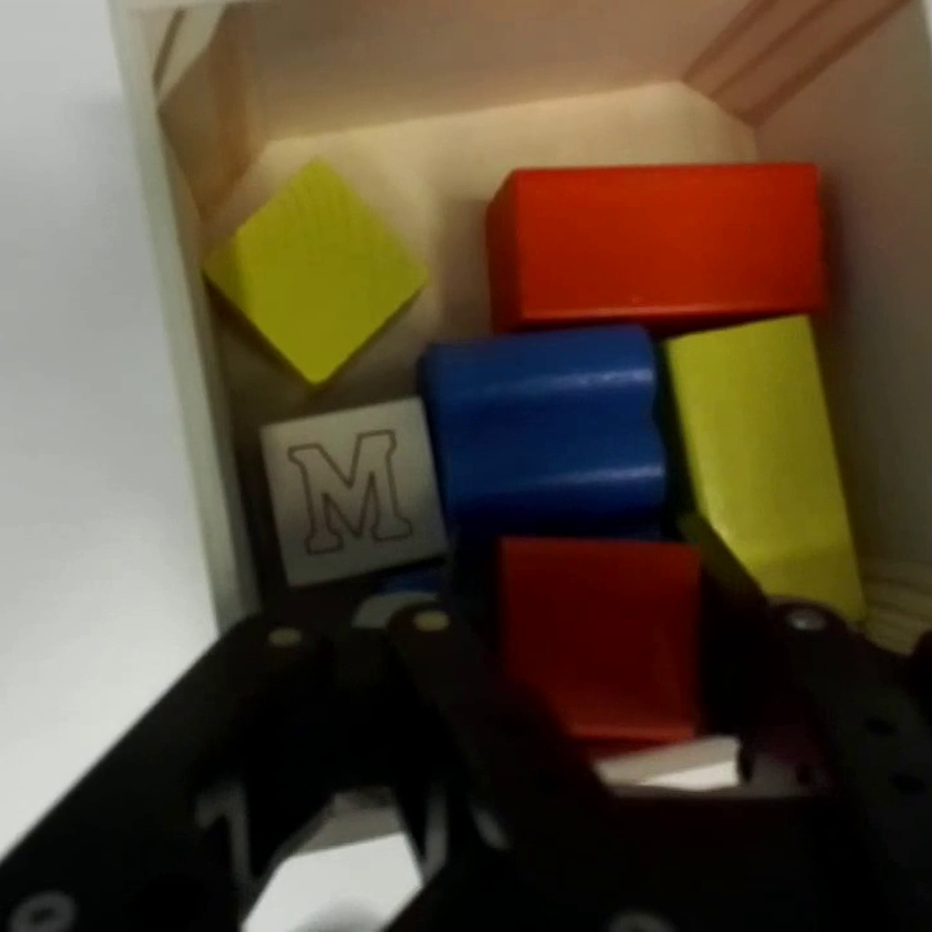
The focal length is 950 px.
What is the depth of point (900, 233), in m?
0.17
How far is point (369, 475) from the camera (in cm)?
17.7
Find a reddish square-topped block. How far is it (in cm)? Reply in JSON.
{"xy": [669, 247], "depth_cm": 17.9}
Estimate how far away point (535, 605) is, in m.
0.15
